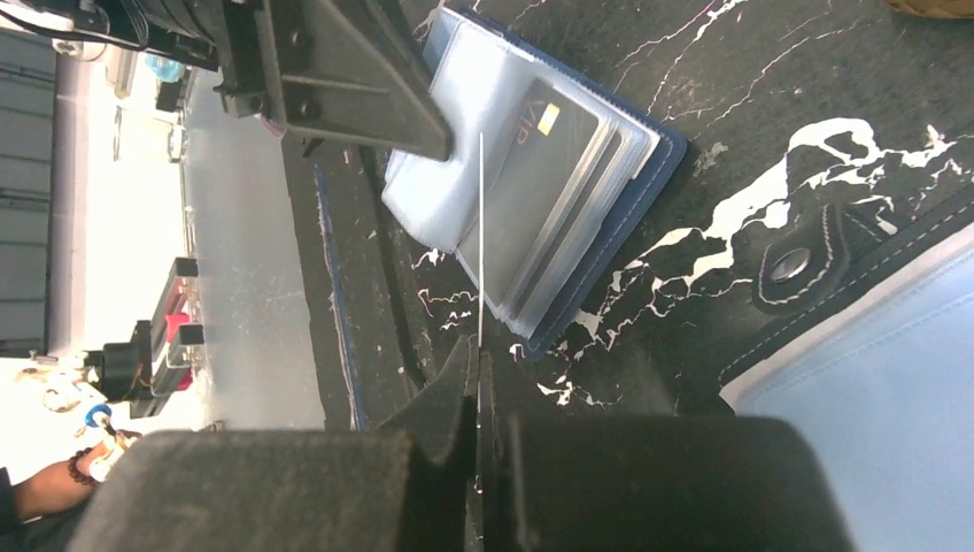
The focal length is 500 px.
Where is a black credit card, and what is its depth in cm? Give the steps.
Location: (559, 125)
Endpoints: (484, 266), (568, 98)
Apparent span = √((568 − 484)² + (266 − 98)²) = 188 px
Actual span ≈ 7.7 cm
Distance = focal length × actual span / apparent span = 500 × 7.7 / 188 = 20.5 cm
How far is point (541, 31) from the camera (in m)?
0.223
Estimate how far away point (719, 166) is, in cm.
16.1
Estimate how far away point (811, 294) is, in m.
0.137
